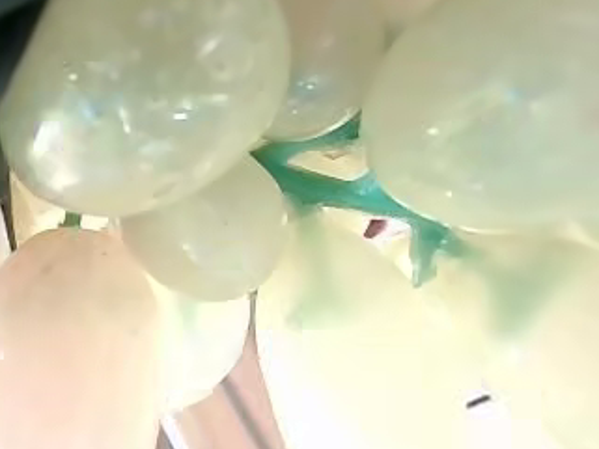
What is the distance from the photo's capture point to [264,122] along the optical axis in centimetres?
6.1

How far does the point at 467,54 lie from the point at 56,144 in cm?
4.4

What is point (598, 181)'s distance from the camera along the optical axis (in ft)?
0.206

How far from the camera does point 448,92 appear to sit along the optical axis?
0.065 metres

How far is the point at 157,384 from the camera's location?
7.9 centimetres

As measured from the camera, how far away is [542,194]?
6.5 centimetres

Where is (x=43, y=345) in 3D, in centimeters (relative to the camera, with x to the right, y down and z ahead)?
(-3.2, 1.5, 7.1)

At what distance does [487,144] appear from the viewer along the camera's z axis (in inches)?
2.51

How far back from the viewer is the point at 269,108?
2.41 inches

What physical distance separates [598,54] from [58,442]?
0.071 meters

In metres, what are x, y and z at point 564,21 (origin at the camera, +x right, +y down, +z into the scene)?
(0.024, -0.019, 0.059)

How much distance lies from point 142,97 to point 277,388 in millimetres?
54

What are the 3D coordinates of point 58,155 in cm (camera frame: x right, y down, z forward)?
(-2.5, -0.7, 5.9)

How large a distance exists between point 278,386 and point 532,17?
0.060 m

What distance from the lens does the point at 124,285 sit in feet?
0.250

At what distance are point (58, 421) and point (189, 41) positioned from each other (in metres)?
0.048

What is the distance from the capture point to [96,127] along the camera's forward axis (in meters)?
0.056
